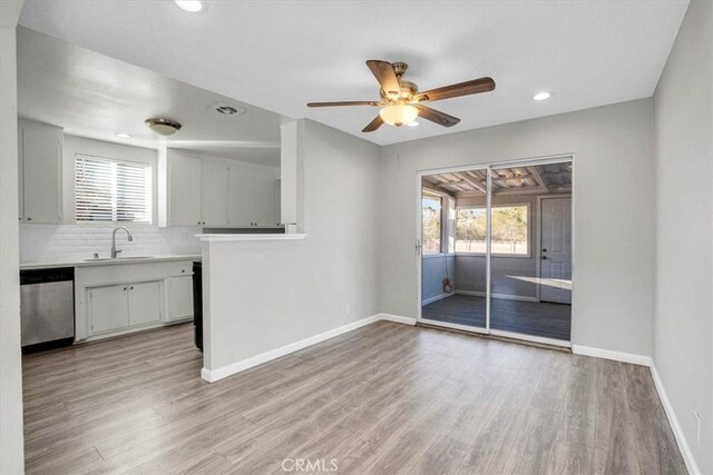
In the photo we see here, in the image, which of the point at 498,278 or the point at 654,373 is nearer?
the point at 654,373

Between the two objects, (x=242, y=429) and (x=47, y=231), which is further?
(x=47, y=231)

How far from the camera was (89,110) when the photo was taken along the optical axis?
3.59 m

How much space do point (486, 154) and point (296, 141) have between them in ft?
7.55

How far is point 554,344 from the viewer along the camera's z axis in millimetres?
3818

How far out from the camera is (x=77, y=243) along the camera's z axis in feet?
15.1

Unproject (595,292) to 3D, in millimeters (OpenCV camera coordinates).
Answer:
(2465, 563, 3527)

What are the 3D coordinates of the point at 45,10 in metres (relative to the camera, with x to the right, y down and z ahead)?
(-1.77, -1.29, 1.95)

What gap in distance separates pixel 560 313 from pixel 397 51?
12.1 ft

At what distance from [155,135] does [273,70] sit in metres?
2.66

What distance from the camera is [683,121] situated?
82.1 inches

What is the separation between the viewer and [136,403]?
8.55ft

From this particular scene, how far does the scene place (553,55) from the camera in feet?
8.21

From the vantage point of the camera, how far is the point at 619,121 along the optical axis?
340 cm

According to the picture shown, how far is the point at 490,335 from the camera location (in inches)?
167

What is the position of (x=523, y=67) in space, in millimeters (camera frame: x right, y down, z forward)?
(1312, -1342, 2693)

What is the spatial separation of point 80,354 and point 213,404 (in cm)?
221

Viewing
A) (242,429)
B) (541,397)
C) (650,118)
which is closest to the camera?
(242,429)

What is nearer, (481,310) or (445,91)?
(445,91)

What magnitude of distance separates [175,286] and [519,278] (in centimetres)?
470

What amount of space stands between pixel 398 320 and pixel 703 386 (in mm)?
3497

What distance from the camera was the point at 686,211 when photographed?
200 cm

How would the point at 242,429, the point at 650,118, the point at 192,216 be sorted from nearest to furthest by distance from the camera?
the point at 242,429
the point at 650,118
the point at 192,216
